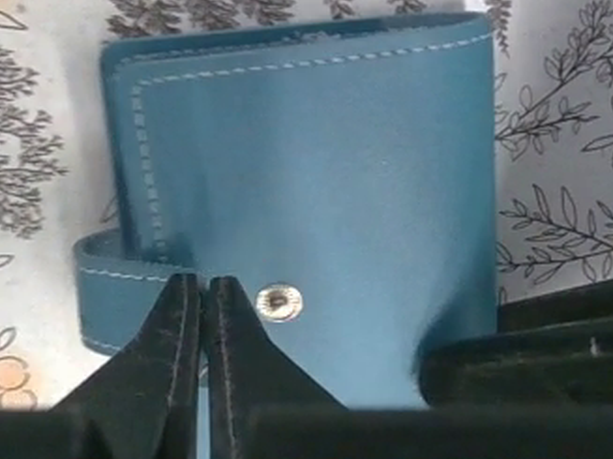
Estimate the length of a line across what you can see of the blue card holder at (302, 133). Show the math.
Actual size ≈ 7.5 cm
Edge pixels: (120, 215), (493, 209)
Size in pixels = √((493 - 120)² + (215 - 209)²) = 373 px
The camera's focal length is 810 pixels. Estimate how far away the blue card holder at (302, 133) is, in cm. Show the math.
Distance = focal length × actual size / size in pixels = 810 × 7.5 / 373 = 16.3 cm
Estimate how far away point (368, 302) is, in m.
0.165
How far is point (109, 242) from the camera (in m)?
0.171
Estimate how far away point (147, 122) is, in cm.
15.2
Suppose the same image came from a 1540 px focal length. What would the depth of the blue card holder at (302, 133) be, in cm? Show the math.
Distance = focal length × actual size / size in pixels = 1540 × 7.5 / 373 = 31.0 cm
